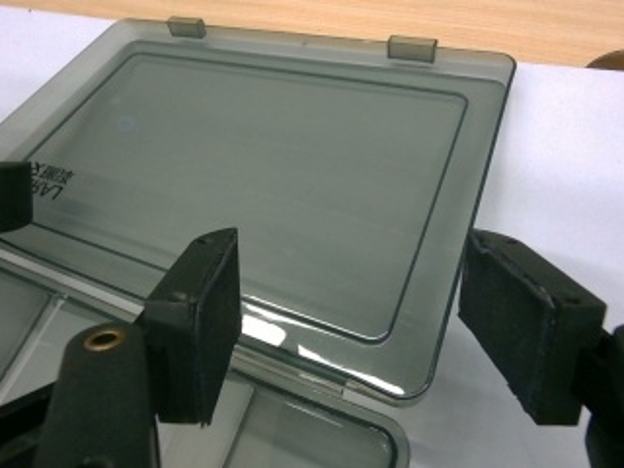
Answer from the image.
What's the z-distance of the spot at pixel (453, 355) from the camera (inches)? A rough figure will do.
5 in.
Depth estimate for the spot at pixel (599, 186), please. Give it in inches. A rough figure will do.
6 in.
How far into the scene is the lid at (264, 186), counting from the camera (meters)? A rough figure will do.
0.16 m.
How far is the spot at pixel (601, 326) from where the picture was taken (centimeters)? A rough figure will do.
7 cm.
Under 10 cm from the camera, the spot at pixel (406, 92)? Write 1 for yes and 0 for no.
0
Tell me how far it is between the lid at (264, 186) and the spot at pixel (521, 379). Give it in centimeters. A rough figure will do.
11 cm.
